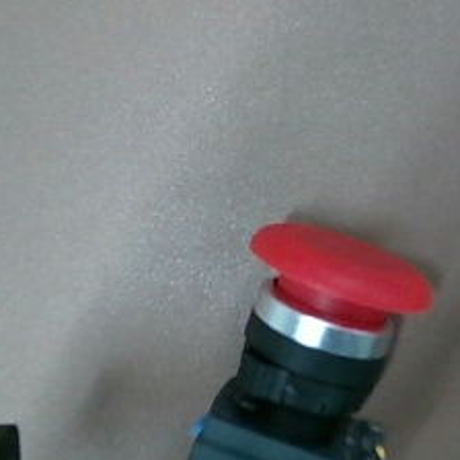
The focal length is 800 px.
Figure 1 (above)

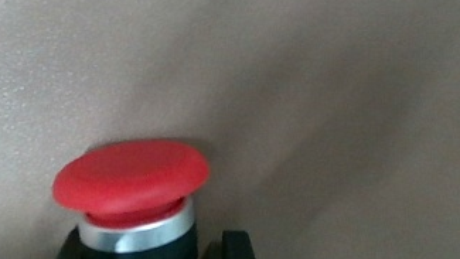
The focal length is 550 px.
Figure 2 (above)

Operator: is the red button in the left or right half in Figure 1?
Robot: Right
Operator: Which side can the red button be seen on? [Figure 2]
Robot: Left
